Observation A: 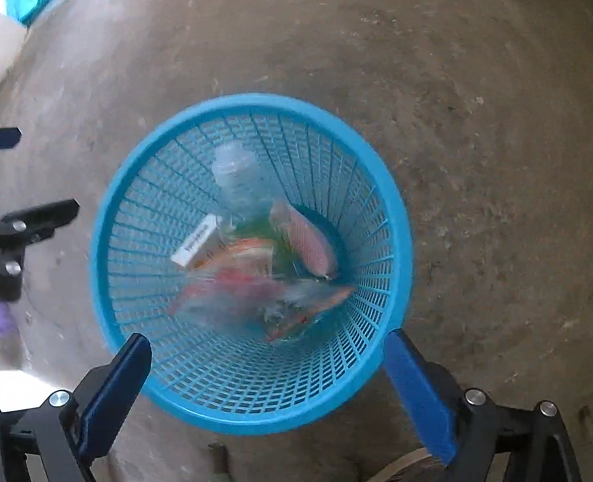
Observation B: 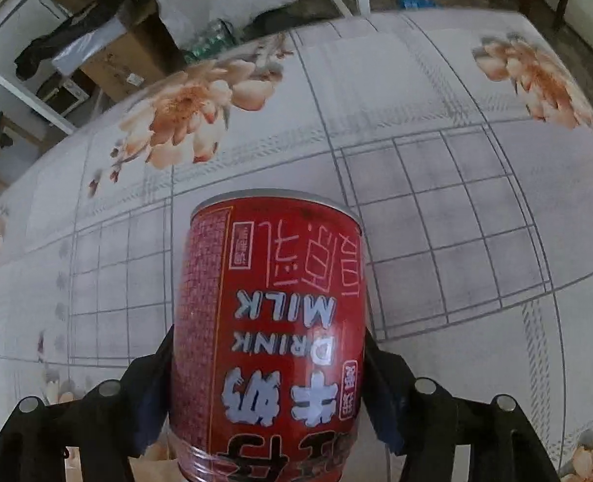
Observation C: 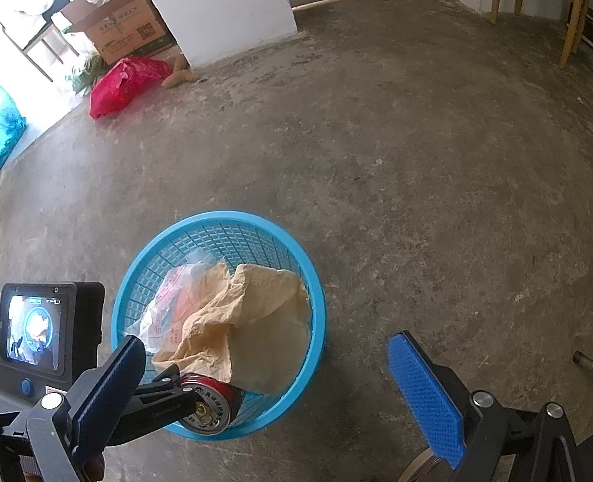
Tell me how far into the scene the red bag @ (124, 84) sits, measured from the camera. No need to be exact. approximately 830 millimeters
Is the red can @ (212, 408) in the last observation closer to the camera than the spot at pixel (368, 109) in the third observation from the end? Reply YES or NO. YES
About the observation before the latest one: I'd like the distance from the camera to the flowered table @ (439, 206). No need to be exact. approximately 148 millimeters
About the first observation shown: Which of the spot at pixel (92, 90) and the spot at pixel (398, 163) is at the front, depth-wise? the spot at pixel (398, 163)
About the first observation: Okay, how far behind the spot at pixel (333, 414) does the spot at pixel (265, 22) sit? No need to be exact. approximately 113 millimeters
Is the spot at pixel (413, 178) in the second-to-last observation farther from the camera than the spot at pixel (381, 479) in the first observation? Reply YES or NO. NO
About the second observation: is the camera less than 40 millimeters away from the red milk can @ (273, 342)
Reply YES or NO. NO
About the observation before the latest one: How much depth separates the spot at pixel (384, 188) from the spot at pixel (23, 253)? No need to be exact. approximately 54 millimeters
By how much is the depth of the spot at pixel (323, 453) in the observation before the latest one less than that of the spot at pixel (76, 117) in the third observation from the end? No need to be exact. 434 millimeters
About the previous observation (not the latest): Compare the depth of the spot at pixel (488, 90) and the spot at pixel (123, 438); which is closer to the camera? the spot at pixel (123, 438)
